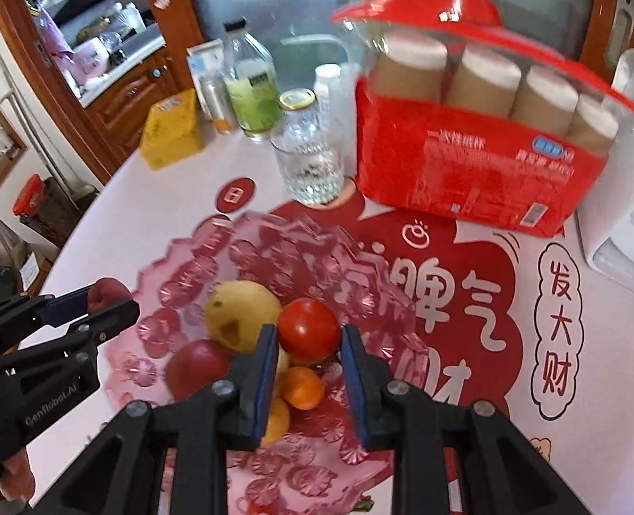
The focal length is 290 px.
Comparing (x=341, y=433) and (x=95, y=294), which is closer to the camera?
(x=95, y=294)

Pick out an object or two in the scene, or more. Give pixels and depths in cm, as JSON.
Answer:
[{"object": "small orange", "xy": [303, 386], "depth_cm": 21.5}, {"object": "red fruit", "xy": [199, 370], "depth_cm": 20.1}, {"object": "red tomato", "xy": [309, 329], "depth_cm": 11.4}]

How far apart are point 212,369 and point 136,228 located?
285 mm

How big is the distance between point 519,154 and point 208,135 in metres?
0.474

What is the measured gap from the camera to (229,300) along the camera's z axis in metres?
0.228

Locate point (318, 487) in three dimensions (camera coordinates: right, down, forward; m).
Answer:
(0.002, 0.170, 0.163)

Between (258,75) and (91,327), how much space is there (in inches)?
14.00

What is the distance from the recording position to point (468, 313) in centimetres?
26.8

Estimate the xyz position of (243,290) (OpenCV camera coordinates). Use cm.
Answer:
(-6.1, 2.7, 23.5)

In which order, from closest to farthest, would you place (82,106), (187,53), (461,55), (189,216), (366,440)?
(366,440)
(461,55)
(189,216)
(187,53)
(82,106)

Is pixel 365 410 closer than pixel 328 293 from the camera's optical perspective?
Yes

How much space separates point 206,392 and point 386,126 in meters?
0.243

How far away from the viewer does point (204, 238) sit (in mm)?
267

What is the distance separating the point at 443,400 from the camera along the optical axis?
23.1 cm

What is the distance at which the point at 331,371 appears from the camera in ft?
0.833

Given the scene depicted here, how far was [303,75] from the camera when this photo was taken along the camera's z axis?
395 mm

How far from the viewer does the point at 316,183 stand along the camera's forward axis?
0.333 metres

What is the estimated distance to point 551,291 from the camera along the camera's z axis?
263 millimetres
